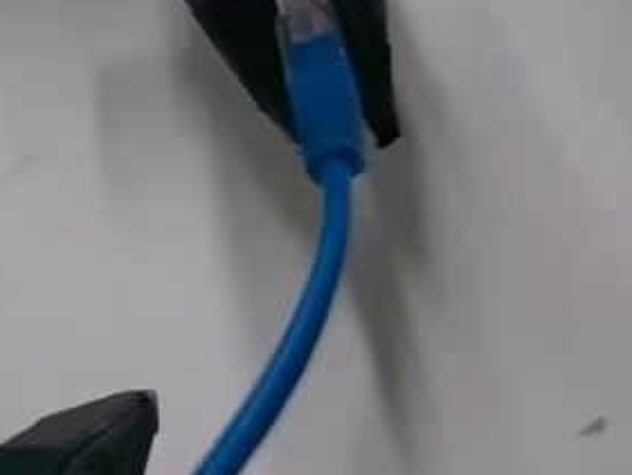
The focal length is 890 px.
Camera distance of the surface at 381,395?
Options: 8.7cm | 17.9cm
17.9cm

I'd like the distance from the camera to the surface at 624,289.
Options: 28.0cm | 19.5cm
19.5cm

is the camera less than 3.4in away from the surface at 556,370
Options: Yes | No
No

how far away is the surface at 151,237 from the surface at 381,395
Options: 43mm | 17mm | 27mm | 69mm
69mm

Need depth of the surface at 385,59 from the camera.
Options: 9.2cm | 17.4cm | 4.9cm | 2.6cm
17.4cm

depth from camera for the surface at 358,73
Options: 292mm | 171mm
171mm

